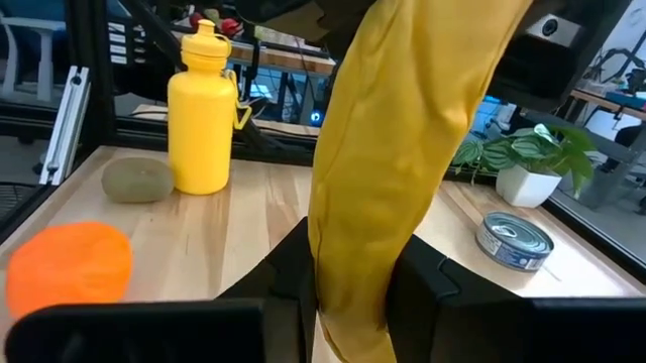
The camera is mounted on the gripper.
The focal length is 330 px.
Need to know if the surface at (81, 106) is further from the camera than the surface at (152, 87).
No.
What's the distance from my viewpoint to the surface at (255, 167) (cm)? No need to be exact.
50 centimeters.
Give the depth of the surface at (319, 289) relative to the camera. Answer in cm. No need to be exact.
9 centimeters.
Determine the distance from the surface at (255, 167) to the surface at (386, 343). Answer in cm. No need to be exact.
43 centimeters.
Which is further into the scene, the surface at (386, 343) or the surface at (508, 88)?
The surface at (508, 88).
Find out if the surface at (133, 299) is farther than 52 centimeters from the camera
No.
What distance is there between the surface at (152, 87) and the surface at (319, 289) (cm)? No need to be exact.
162 centimeters.
